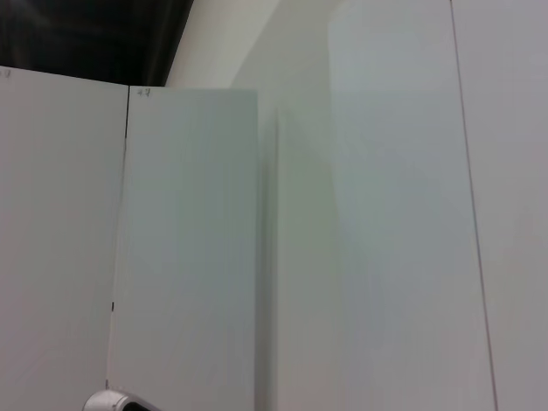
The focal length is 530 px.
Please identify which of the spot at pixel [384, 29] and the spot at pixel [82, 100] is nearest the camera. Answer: Should be the spot at pixel [384, 29].
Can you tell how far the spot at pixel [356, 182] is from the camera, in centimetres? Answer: 93 cm.
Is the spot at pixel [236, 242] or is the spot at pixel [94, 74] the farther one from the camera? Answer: The spot at pixel [94, 74], I'd say.
